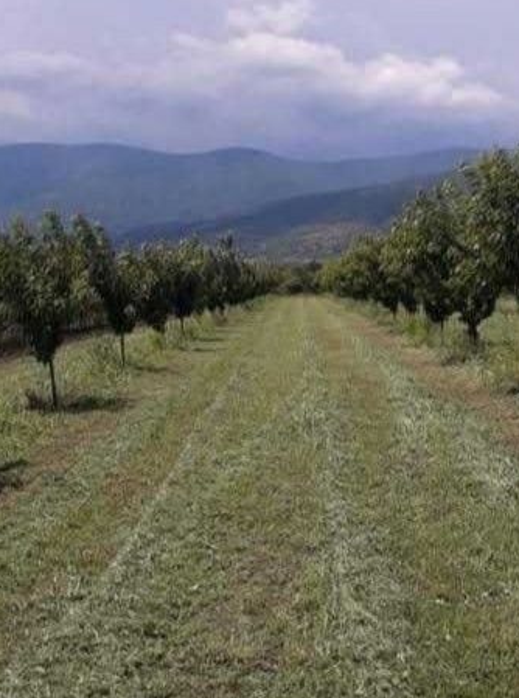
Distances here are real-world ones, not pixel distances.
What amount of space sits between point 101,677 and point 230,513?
471 centimetres

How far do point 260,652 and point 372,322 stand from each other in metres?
47.4

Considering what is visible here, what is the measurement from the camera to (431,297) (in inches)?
1341

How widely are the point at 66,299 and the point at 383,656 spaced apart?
17838 mm

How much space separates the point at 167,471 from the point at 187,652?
6863mm

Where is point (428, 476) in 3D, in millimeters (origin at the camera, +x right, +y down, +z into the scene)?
(2478, 1874, 13169)

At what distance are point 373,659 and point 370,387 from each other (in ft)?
52.2

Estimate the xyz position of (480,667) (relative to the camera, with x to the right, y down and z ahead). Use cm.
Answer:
(174, 250, 695)

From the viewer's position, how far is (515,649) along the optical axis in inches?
286

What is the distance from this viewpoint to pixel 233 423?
1837 centimetres

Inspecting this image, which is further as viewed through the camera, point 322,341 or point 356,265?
point 356,265

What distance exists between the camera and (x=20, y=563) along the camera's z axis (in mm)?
10133

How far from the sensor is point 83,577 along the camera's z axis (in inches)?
378

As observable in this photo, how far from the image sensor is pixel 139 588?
9.06 m

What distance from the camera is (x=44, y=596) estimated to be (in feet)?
29.7

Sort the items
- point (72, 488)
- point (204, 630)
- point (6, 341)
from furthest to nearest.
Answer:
1. point (6, 341)
2. point (72, 488)
3. point (204, 630)

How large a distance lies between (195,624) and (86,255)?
23.5m

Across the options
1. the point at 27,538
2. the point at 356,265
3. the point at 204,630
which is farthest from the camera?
the point at 356,265

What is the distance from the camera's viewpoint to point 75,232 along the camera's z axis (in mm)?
30785

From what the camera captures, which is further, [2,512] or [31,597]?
[2,512]

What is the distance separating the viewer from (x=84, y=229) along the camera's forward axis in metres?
31.6

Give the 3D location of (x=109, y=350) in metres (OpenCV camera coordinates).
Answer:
(-5.45, 0.09, 33.62)
